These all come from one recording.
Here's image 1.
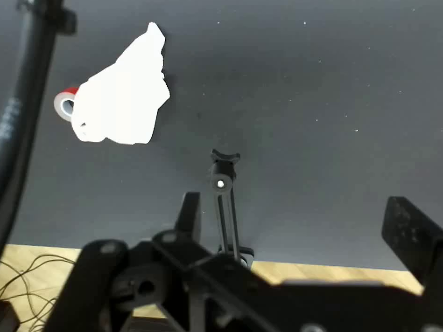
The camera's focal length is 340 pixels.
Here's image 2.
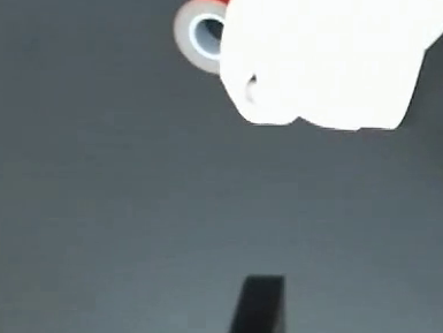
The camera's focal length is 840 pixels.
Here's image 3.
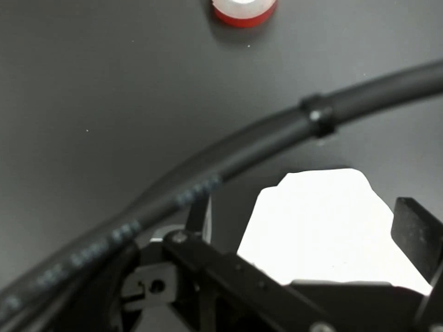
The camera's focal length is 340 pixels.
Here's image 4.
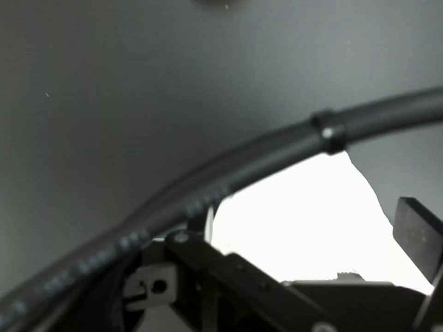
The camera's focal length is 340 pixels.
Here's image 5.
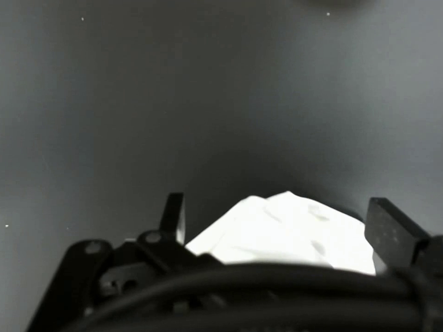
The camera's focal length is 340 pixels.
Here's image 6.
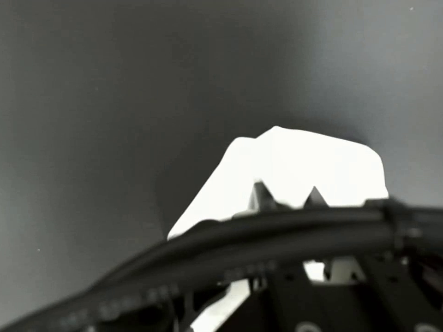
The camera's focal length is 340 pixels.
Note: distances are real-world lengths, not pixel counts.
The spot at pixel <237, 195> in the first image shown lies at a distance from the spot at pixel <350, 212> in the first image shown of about 22.0 cm.
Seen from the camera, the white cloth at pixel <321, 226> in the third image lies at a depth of 28.0 cm.
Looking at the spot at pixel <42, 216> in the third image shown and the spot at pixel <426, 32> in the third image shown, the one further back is the spot at pixel <42, 216> in the third image shown.
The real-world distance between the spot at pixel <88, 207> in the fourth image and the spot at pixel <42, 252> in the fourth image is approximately 5.8 cm.
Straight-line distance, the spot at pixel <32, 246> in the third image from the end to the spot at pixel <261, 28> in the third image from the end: 25.9 cm.
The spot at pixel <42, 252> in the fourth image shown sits 29.6 cm from the camera.
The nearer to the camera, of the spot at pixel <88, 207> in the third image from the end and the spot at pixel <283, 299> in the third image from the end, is the spot at pixel <283, 299> in the third image from the end.
